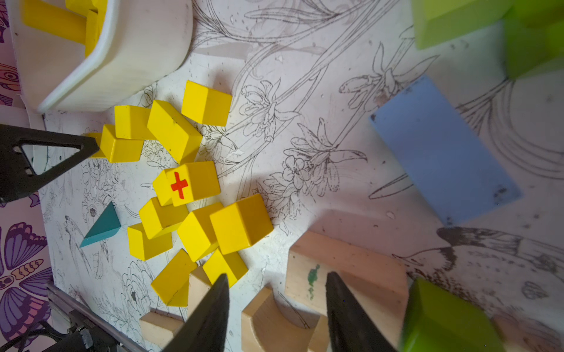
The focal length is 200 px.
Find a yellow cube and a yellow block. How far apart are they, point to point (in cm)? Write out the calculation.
Yellow cube: at (241, 223), depth: about 13.1 cm
Yellow block: at (177, 135), depth: about 17.8 cm
Offset across the image: about 9.1 cm
Depth offset = 17.8 - 13.1 = 4.7 cm
Total distance = sqrt(offset across the image^2 + depth offset^2) = sqrt(9.1^2 + 4.7^2) = 10.2 cm
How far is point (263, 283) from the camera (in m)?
0.166
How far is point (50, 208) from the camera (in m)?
0.456
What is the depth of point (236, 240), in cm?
13.6
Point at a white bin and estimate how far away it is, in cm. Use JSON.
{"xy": [145, 37], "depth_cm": 14.3}
